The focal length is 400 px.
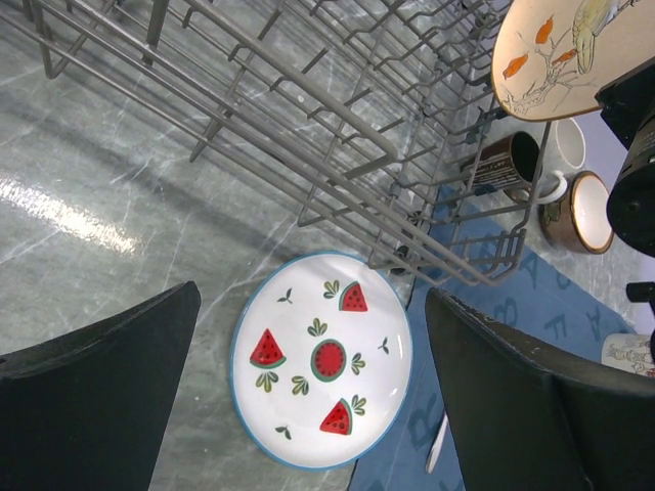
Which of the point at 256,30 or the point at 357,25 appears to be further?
the point at 357,25

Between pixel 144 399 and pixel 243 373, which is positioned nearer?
pixel 144 399

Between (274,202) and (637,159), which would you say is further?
(274,202)

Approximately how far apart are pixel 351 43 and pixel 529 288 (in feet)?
1.40

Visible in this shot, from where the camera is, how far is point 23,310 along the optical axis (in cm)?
28.5

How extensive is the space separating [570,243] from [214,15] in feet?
1.98

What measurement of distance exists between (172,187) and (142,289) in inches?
3.61

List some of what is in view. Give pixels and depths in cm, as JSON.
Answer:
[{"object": "white watermelon plate", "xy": [322, 358], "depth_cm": 39.9}]

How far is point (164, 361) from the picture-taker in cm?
12.1

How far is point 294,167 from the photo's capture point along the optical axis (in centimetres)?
26.0

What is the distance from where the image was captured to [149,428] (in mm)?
112

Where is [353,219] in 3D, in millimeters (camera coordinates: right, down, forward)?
(31, -32, 447)

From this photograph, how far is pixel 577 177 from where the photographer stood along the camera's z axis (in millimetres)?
592

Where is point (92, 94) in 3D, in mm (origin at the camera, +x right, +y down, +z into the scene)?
(-191, -126, 325)

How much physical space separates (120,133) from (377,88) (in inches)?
11.80

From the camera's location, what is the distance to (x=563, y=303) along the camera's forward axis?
2.091ft

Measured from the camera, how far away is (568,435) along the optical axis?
0.200ft

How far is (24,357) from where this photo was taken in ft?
0.26
